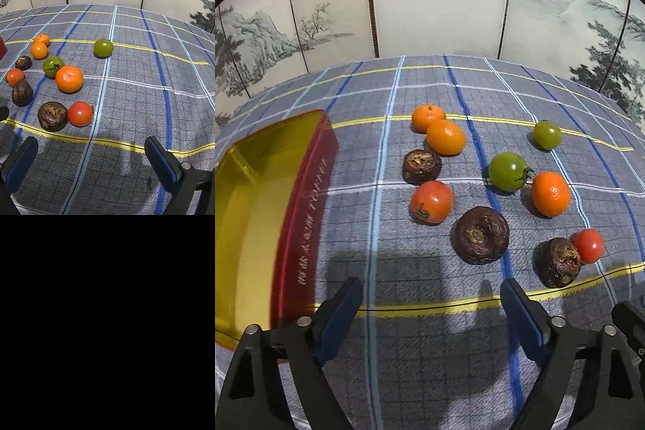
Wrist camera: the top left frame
How far is the red tomato near (80, 114) located from the brown fruit near (53, 115)? Round it. -> Approximately 3 cm.
What does the red tomato near (80, 114) measure across? Round it. -> Approximately 3 cm.
Find the distance between the red tomato near (80, 114) and the camera. Round it. -> Approximately 16 cm.
